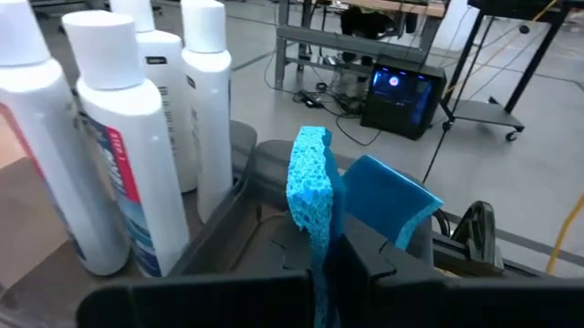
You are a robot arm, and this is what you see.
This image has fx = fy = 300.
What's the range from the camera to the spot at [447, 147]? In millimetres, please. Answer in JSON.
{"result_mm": 2154}

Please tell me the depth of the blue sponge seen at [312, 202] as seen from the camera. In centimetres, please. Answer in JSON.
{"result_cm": 7.9}

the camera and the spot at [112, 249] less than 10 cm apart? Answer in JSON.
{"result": false}

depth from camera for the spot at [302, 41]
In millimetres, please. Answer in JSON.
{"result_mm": 2415}

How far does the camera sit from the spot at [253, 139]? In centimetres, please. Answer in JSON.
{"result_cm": 26.2}

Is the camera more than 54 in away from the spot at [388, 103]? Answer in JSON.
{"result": true}

